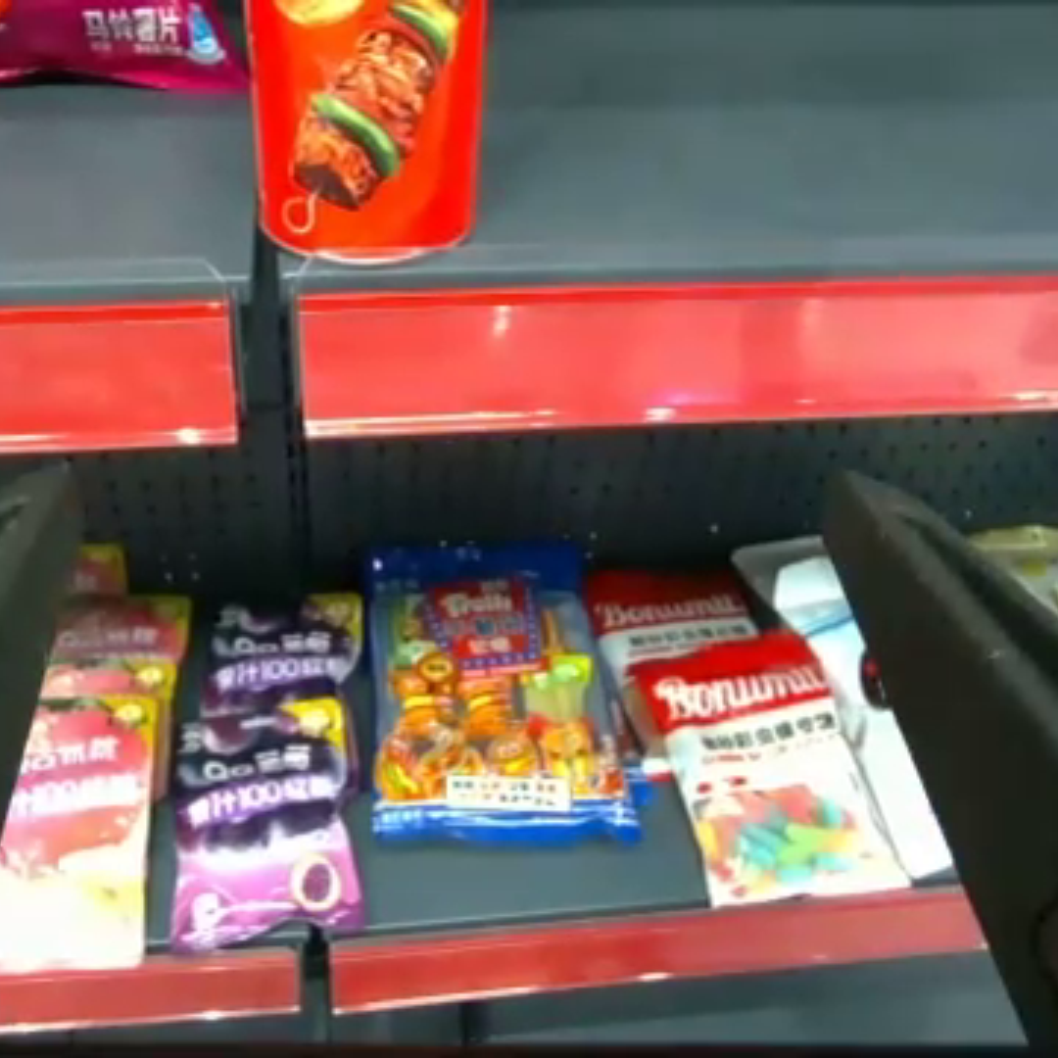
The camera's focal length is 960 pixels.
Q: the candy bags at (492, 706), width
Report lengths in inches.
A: It measures about 5.8 inches.
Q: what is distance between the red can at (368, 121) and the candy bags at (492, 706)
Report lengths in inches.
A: My estimate is 17.2 inches.
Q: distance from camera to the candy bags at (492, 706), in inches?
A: Around 24.5 inches.
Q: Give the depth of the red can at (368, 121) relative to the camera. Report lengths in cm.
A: About 24.7 centimeters.
